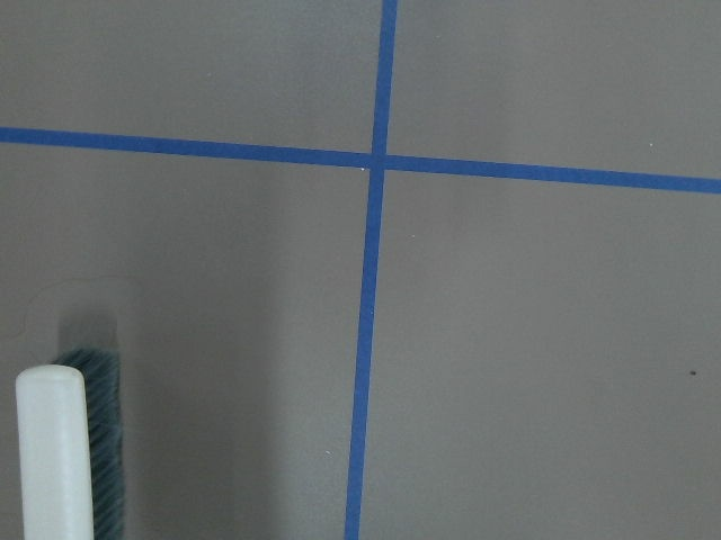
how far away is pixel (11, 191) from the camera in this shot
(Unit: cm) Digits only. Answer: 34.4
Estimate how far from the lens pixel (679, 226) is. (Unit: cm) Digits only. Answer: 36.0
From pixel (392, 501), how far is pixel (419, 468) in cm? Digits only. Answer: 2.9
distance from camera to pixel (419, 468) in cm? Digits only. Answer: 35.8
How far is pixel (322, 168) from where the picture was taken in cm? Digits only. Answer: 35.1
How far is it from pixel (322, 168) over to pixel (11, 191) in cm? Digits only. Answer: 20.6
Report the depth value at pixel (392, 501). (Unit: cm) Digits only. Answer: 35.8
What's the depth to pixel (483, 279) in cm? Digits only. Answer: 35.7
